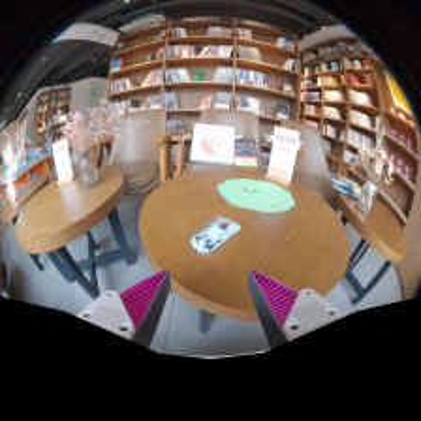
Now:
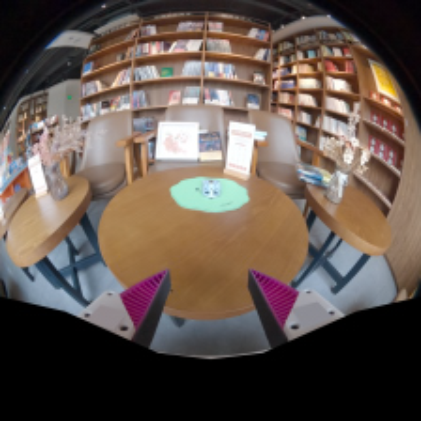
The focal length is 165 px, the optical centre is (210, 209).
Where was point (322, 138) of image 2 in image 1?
[346, 151]
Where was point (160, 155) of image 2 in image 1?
[195, 156]
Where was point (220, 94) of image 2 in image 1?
[251, 102]
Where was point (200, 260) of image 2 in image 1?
[260, 257]
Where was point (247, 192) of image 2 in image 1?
[291, 196]
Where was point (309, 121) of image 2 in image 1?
[333, 134]
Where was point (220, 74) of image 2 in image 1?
[251, 82]
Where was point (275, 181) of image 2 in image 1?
[308, 190]
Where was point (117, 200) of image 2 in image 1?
[159, 192]
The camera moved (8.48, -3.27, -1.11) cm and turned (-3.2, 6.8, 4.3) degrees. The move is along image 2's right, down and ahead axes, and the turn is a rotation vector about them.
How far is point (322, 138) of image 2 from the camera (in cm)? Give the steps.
Match in image 1: (346, 151)
Lens distortion: too large to triangulate
Depth by eye ~ 195.2 cm
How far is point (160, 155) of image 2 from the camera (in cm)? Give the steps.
Match in image 1: (195, 156)
Lens distortion: too large to triangulate
Depth by eye ~ 104.1 cm
